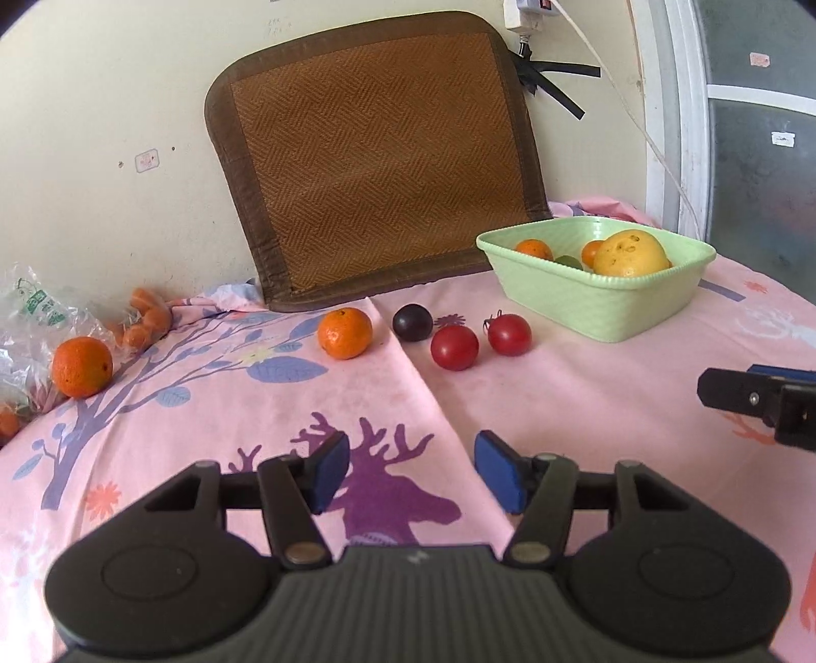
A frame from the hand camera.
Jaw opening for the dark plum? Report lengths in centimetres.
Around 3.0cm.
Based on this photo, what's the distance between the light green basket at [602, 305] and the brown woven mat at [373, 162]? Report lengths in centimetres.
Around 32.1cm.
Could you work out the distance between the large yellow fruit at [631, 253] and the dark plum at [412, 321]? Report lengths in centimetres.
Around 17.5cm.
